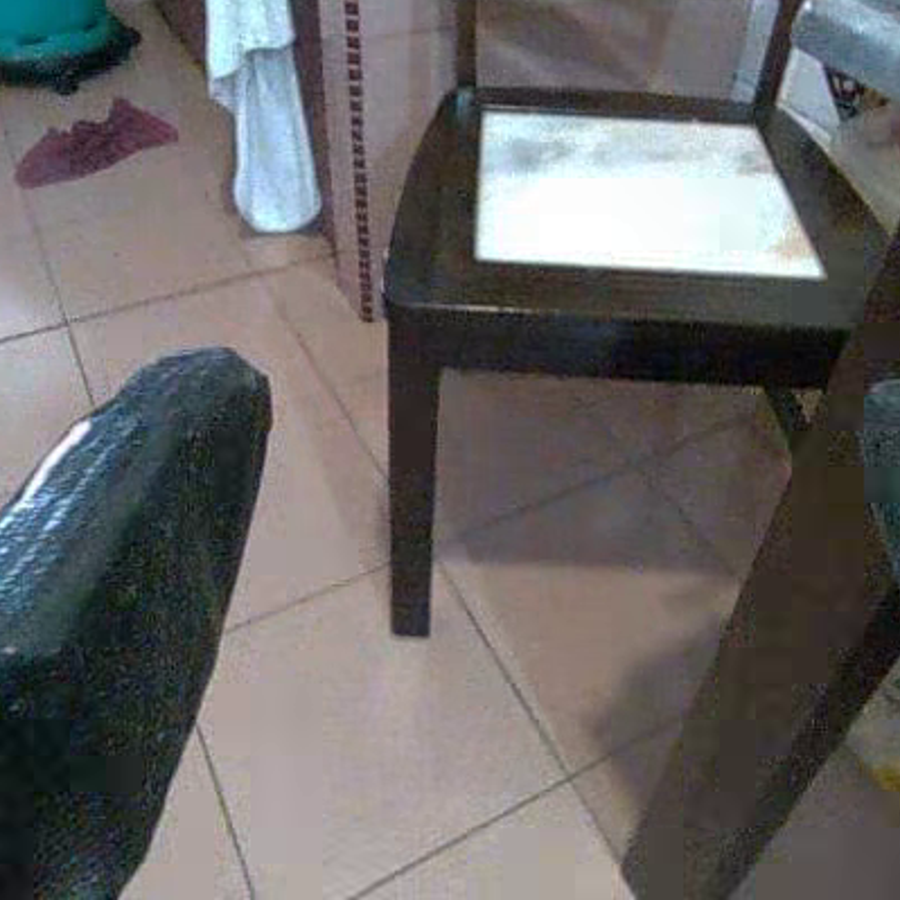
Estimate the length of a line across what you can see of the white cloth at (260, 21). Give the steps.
Real size ≈ 10.2 cm
Edge pixels: (208, 30), (290, 17)
Size in pixels = √((290 - 208)² + (30 - 17)²) = 83 px
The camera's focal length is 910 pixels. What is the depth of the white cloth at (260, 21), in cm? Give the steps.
Depth = focal length × real size / size in pixels = 910 × 10.2 / 83 = 111.8 cm
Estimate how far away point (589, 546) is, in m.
0.98
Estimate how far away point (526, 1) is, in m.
1.04
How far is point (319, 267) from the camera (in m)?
1.32
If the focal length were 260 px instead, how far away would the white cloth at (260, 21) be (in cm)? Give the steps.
Depth = focal length × real size / size in pixels = 260 × 10.2 / 83 = 32.0 cm
